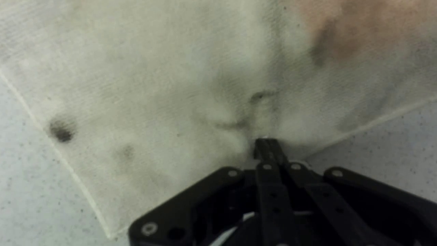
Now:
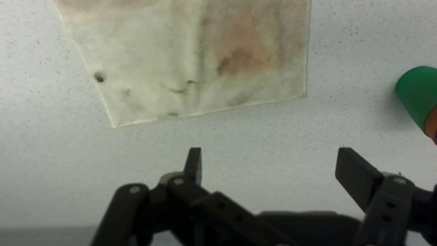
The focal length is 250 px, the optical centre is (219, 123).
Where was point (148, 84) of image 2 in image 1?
[169, 123]
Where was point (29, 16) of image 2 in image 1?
out of view
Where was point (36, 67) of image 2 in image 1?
out of view
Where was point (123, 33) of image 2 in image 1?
[95, 17]
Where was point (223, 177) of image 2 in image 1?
out of view
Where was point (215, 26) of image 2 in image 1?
out of view
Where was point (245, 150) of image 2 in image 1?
hidden
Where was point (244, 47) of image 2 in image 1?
out of view
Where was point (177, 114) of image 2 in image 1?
hidden
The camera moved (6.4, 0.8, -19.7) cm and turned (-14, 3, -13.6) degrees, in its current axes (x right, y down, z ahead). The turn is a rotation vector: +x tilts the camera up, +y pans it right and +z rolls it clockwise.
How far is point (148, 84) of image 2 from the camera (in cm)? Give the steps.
Same point in image 1: (169, 123)
Lens distortion: small
Corrected for the turn = (169, 123) rotated by (14, -3, 13.6) degrees = (162, 47)
Parallax in y = 47 - 84 = -37 px
Pixels from centre = 47 - 123 = -76 px
Depth = (focal length * move down - pixels from centre * move ahead) / parallax = (250 * 0.8 - (-76) * (-19.7)) / (-37) = (200 - 1497.2) / (-37) = -1297.2 / (-37) = 35.1 cm
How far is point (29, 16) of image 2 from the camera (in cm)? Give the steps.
Same point in image 1: out of view, so can't triangulate
Depth ~ 29.7 cm
